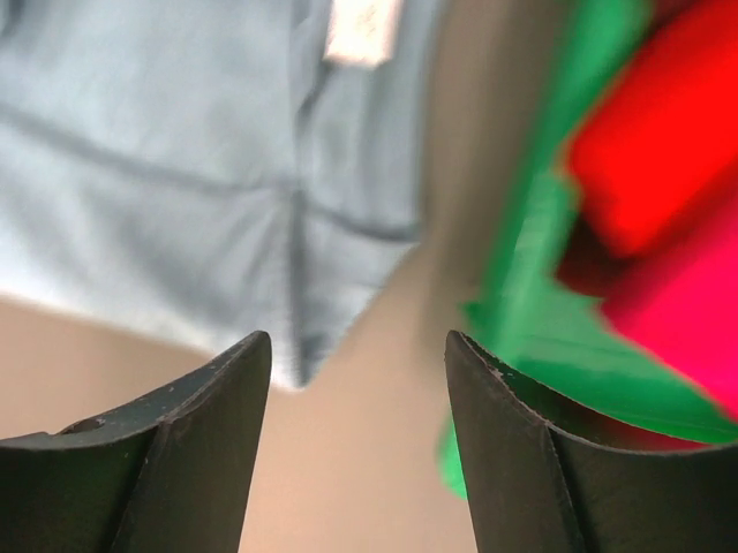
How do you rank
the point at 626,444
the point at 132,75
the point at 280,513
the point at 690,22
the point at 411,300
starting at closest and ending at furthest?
the point at 626,444, the point at 690,22, the point at 132,75, the point at 411,300, the point at 280,513

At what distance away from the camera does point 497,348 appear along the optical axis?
16.0 cm

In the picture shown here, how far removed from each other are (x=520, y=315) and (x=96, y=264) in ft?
0.592

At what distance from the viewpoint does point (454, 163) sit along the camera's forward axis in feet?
0.615

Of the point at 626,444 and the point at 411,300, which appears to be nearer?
the point at 626,444

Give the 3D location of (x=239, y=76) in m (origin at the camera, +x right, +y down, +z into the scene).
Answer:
(-0.050, -0.079, 0.174)

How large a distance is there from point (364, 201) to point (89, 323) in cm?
14.3

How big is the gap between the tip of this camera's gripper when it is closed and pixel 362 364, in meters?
0.077

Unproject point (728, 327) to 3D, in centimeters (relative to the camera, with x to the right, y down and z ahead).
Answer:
(11.0, 1.5, 13.6)

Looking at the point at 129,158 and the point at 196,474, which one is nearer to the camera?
the point at 196,474

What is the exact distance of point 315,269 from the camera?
0.204 m

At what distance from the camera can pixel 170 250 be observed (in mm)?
199

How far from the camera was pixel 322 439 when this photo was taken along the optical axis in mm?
239

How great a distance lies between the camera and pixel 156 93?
0.575 ft

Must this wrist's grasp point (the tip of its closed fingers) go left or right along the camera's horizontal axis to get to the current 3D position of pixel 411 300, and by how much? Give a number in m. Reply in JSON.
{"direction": "right", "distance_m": 0.023}

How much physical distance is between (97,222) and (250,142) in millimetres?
77

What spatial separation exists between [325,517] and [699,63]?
265mm

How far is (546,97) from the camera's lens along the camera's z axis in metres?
0.178

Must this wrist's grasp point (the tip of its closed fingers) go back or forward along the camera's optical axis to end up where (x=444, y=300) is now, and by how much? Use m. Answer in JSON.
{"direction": "forward", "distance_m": 0.061}

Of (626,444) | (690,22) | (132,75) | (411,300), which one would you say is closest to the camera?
(626,444)

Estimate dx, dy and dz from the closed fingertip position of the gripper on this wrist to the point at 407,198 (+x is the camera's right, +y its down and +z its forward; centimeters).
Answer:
(2.0, -5.5, 4.3)

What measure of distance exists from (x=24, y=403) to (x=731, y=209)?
1.004 ft

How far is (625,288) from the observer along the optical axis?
145 millimetres

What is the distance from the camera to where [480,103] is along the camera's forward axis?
0.179 m

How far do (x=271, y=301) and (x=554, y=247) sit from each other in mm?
124

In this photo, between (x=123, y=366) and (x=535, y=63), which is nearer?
(x=535, y=63)

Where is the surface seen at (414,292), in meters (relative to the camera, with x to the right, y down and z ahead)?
(0.021, 0.005, 0.208)
